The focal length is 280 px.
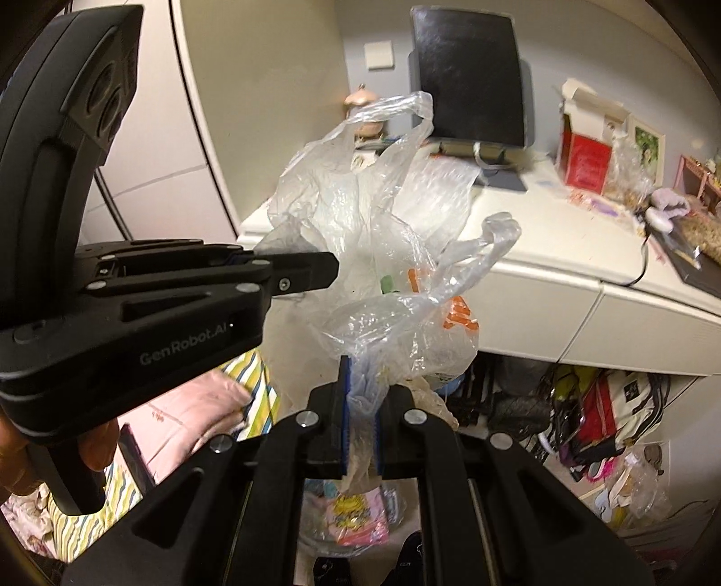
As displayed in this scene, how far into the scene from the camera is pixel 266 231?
0.438m

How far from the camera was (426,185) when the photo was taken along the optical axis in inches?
16.00

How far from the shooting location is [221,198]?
18.94 inches

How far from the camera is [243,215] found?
0.453 meters

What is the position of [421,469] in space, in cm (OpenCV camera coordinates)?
(1.7, 4.6, 6.3)

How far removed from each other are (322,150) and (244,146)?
0.369 meters

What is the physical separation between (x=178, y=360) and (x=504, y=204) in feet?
1.535

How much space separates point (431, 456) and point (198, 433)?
0.511m

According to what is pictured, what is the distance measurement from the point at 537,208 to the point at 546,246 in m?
0.118

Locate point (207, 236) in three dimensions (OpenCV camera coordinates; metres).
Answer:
(-0.360, -0.147, 0.580)

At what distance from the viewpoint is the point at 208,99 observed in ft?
0.986

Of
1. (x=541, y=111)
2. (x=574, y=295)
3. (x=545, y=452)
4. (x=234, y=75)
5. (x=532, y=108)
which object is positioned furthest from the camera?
(x=545, y=452)

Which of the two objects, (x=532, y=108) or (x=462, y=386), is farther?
(x=462, y=386)

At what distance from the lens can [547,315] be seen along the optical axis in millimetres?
324

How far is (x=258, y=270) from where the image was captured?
9.1cm

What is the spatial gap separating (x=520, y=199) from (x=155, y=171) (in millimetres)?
781

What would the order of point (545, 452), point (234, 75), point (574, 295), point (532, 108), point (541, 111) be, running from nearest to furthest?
point (574, 295), point (234, 75), point (532, 108), point (541, 111), point (545, 452)

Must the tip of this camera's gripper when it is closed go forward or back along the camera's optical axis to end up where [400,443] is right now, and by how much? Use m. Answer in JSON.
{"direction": "back", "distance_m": 0.058}

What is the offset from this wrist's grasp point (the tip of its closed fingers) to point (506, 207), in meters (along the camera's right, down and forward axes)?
(0.240, -0.183, 0.252)

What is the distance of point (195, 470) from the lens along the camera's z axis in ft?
0.169

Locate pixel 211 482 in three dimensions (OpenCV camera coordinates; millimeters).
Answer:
(-35, 45, 48)

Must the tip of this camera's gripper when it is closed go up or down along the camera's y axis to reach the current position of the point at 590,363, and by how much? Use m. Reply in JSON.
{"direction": "down", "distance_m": 0.081}

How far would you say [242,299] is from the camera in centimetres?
7.0

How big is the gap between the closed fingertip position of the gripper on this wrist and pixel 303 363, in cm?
3.0

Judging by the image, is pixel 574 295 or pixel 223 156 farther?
pixel 223 156

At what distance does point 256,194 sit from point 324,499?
683mm

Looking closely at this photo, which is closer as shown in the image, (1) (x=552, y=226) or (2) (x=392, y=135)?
(1) (x=552, y=226)
